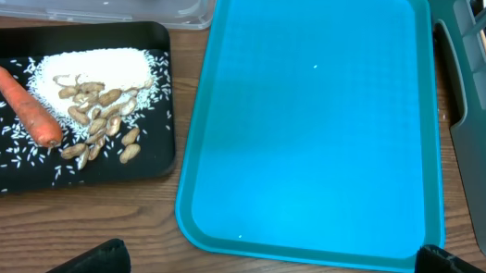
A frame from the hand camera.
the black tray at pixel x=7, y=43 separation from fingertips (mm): 420
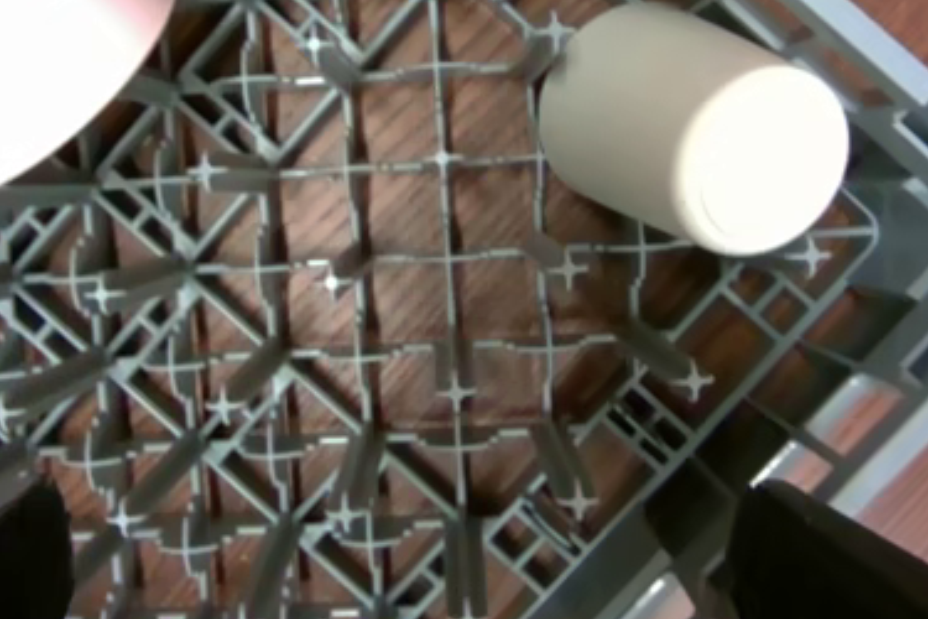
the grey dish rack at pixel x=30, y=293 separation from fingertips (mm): 292
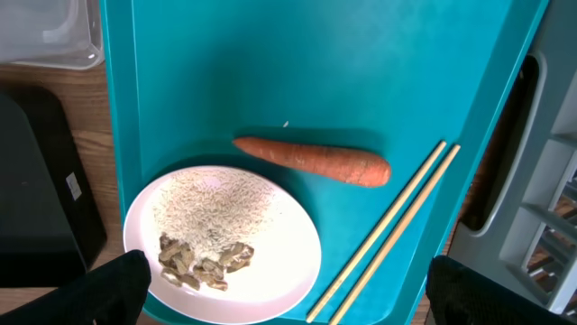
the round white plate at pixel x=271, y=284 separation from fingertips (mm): 232
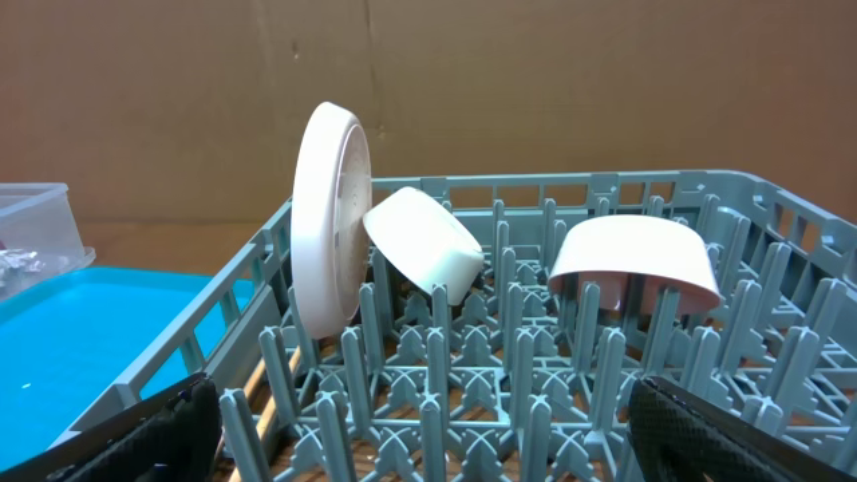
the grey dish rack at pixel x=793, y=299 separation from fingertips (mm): 435
